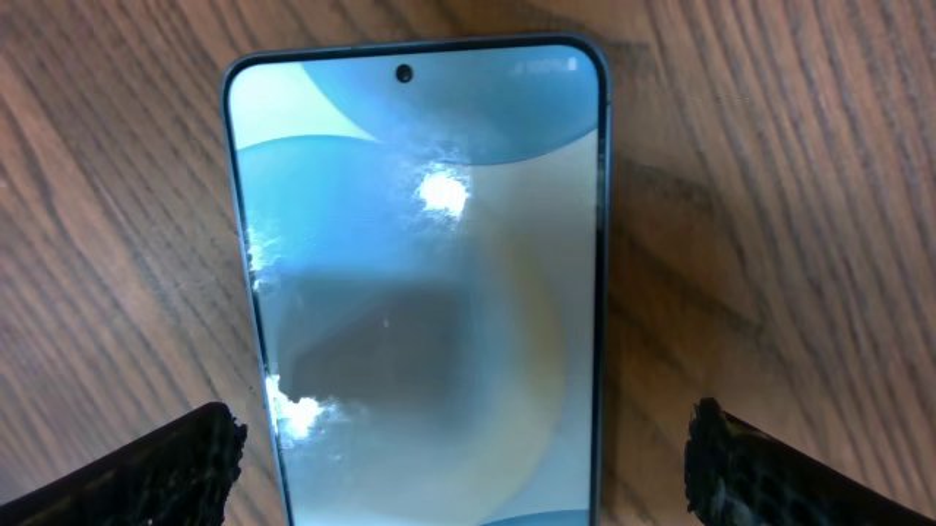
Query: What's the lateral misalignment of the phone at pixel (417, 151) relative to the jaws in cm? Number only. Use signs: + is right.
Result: -0.9
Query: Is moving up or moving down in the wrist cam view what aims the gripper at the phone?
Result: up
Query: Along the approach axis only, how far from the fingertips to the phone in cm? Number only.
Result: 2.1
